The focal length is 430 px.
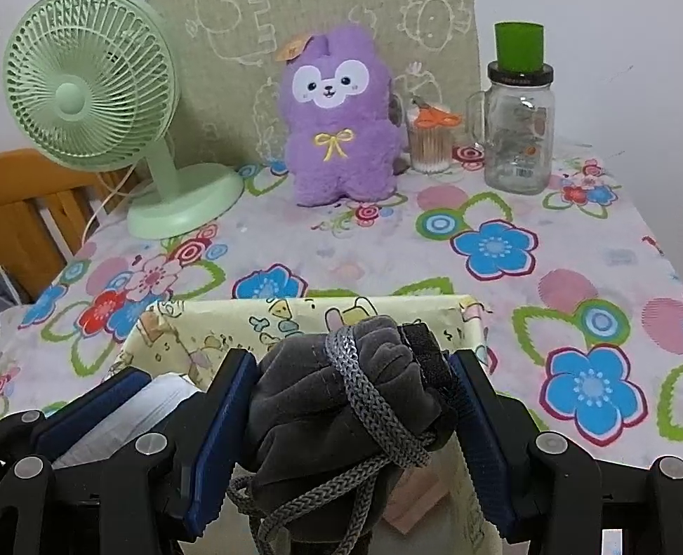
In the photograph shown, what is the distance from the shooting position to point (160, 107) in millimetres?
394

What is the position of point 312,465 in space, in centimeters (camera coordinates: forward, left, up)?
(9.3, 0.7, -4.4)

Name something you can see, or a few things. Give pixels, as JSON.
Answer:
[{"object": "trailing cord", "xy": [310, 520]}]

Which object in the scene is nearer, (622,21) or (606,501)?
(606,501)

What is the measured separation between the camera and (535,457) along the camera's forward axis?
72 mm

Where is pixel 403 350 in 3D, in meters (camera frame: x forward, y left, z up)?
(0.099, -0.014, -0.017)

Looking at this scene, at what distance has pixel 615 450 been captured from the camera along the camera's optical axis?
217 millimetres

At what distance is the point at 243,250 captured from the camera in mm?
454

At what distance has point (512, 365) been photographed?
11.32 inches

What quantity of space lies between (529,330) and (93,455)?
0.297 meters

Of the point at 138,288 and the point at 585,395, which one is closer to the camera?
the point at 585,395

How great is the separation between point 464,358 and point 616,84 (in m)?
0.575

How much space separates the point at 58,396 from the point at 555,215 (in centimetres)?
52.2

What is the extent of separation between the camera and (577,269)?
13.61 inches

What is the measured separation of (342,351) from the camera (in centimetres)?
10.1

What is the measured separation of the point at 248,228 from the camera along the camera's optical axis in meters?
0.486

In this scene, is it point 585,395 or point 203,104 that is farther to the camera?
point 203,104

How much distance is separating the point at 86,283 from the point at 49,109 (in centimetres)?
21.0
